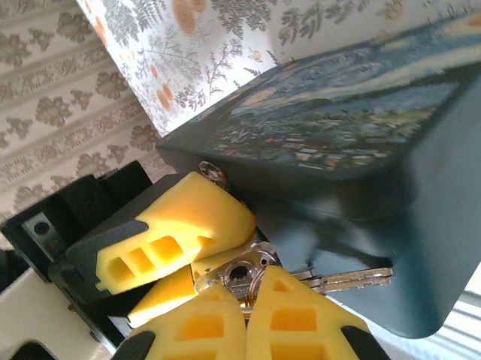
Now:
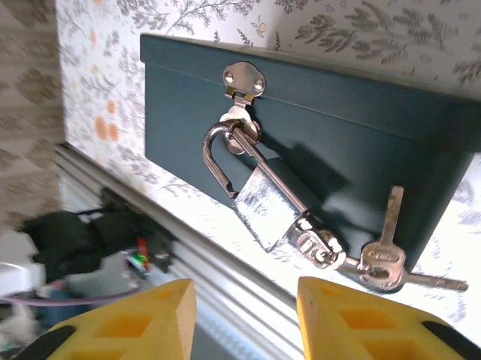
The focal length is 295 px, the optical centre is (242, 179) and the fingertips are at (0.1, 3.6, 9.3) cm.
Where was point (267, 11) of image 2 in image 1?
[251, 40]
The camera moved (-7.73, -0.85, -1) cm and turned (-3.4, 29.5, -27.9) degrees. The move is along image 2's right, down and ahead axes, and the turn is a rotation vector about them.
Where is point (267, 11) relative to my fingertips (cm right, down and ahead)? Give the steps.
Same point in image 1: (251, 40)
Lens distortion: small
With the camera's turn undone = (251, 40) rotated by (3.4, -29.5, 27.9) degrees = (172, -7)
Disparity in x = 172 - 267 = -95 px
Pixels from centre = 172 - 242 = -70 px
Depth = (focal length * move right - pixels from centre * move ahead) / disparity = (295 * (-7.73) - (-70) * (-1)) / (-95) = (-2280.35 - 70) / (-95) = -2350.35 / (-95) = 24.7 cm
Right of the camera ~ 2.1 cm
Down from the camera ~ -14.3 cm
Offset = (right, down, depth) - fingertips = (2.1, -14.3, 24.7) - (0.1, 3.6, 9.3) = (2.0, -17.9, 15.4) cm
Between the fingers? no
